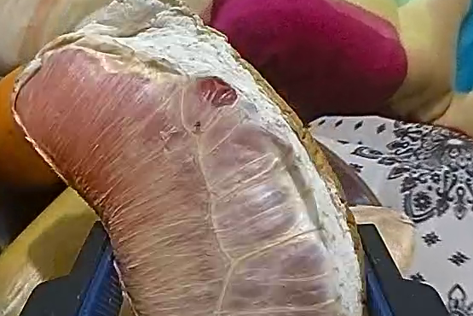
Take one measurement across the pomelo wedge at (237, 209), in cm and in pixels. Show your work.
Actual size ≈ 4.7 cm
Opposite edges: (118, 271), (327, 163)
Apparent size = √((327 - 118)² + (271 - 163)²) = 235 px
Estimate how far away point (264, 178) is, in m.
0.10
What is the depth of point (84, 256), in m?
0.10
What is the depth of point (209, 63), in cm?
10.7
